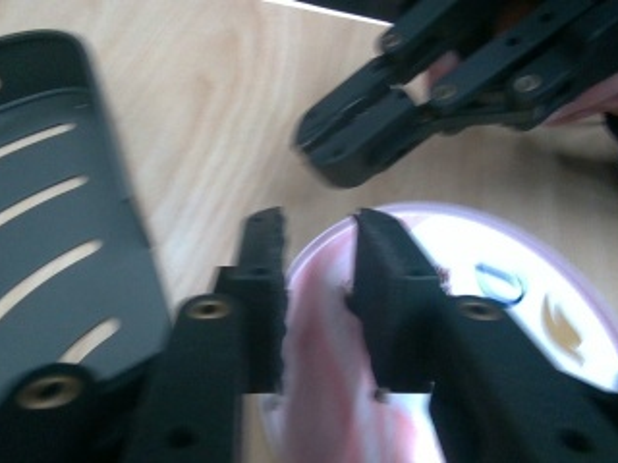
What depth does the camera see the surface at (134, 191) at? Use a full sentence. The surface at (134, 191) has a depth from the camera of 20.5 cm.
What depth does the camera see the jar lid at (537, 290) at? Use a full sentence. The jar lid at (537, 290) has a depth from the camera of 12.0 cm.
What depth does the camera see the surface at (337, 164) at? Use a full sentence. The surface at (337, 164) has a depth from the camera of 14.0 cm.
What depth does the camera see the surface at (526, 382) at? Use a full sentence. The surface at (526, 382) has a depth from the camera of 5.5 cm.
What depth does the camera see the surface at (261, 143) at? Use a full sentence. The surface at (261, 143) has a depth from the camera of 23.1 cm.
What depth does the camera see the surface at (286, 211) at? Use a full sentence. The surface at (286, 211) has a depth from the camera of 20.9 cm.
